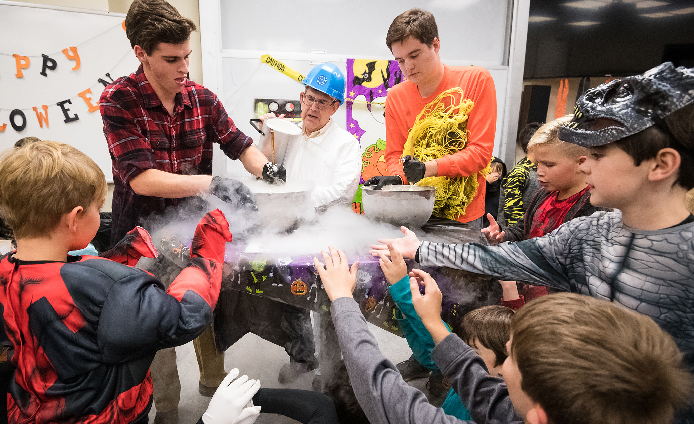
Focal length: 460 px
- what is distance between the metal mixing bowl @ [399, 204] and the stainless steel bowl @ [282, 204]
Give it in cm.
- roughly 46.3 centimeters
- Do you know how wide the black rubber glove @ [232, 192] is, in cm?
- I'd put it at 9.2 centimeters.
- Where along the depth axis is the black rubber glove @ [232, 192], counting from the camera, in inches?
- 70.7 inches.
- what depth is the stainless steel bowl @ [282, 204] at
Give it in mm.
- The stainless steel bowl @ [282, 204] sits about 1732 millimeters away.
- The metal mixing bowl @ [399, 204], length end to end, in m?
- Probably 0.287 meters.
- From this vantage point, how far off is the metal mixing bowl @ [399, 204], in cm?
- 183.9 centimeters, roughly.
